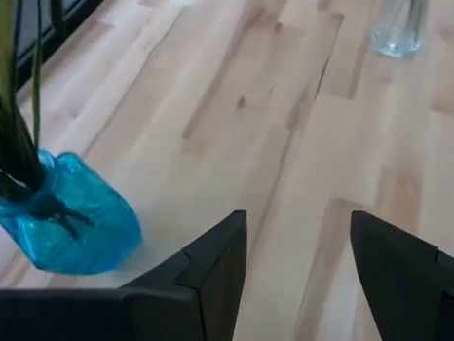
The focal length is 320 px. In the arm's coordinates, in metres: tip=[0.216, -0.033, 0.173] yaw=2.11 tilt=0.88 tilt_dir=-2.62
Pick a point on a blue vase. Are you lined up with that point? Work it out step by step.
Blue vase: pixel (59, 224)
Where the gripper would land if lowered vertically: (280, 300)
Error right in the picture ≈ -0.149 m
Error up in the picture ≈ 0.034 m
Picture right, in the arm's axes = (cos(yaw), sin(yaw)) = (cos(2.11), sin(2.11)) = (-0.513, 0.858)
Picture up, in the arm's axes = (-sin(yaw), cos(yaw)) = (-0.858, -0.513)
Move = error right * picture right + error up * picture up = -0.149 * (-0.513, 0.858) + 0.034 * (-0.858, -0.513) = (0.047, -0.145) m
New position = tip + move = (0.216, -0.033) + (0.047, -0.145) = (0.263, -0.178) m
Distance to move = sqrt(0.047^2 + (-0.145)^2) = 0.152 m
Lined up (within 0.02 m)? 0.152 >= 0.02, so no
